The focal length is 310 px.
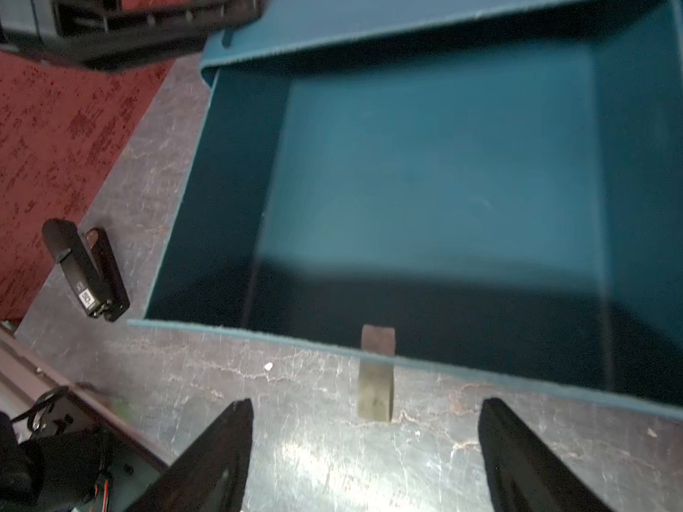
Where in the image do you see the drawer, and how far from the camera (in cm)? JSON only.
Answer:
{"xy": [647, 190], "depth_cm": 10.3}

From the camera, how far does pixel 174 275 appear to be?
0.466 feet

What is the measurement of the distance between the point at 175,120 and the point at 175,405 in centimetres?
40.9

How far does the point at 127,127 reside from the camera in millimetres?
600

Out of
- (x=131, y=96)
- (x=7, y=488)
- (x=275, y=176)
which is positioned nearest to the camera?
(x=275, y=176)

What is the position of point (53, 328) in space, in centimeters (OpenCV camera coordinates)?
(-40.1, 9.3, 45.9)

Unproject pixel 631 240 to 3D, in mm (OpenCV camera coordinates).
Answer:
(112, -6, 111)

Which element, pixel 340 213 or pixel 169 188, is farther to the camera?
pixel 169 188

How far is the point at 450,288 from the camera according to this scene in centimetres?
14.4

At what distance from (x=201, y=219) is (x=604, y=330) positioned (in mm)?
185

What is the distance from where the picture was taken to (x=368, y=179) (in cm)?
16.8

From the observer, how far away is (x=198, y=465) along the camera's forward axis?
73 millimetres

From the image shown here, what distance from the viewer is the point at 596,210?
0.125 meters

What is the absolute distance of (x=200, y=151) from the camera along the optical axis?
5.84 inches

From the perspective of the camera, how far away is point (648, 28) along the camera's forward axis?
0.329 ft

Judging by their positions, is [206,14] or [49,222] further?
[49,222]

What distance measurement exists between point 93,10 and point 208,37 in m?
0.044

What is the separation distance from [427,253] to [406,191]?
0.033m
